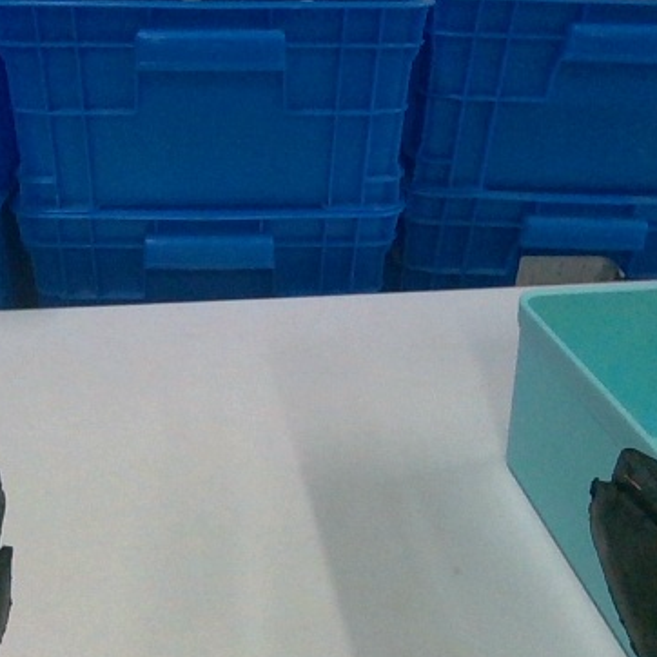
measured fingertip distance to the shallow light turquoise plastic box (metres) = 0.24
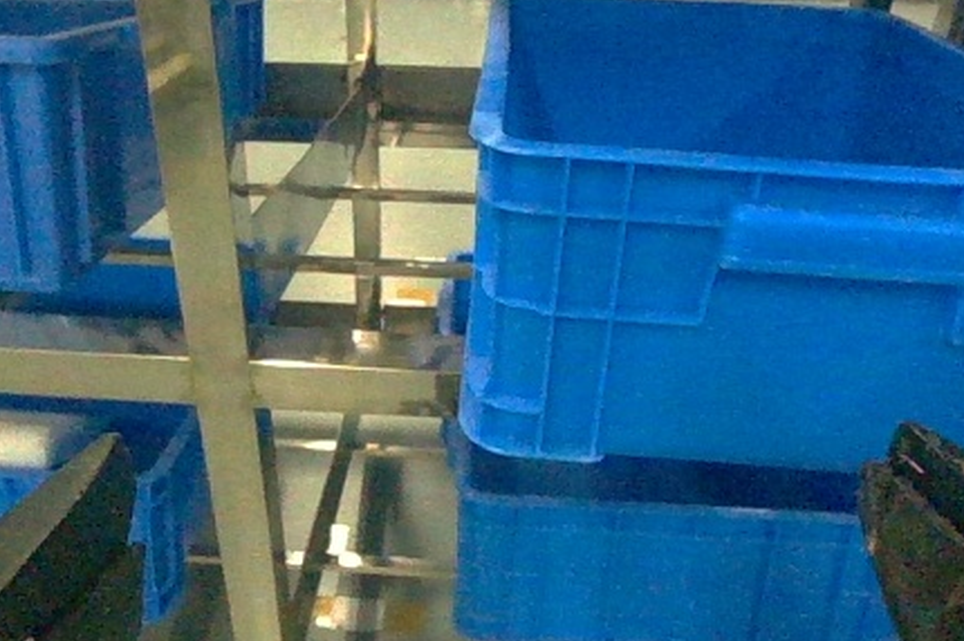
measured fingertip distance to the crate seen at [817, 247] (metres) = 0.31
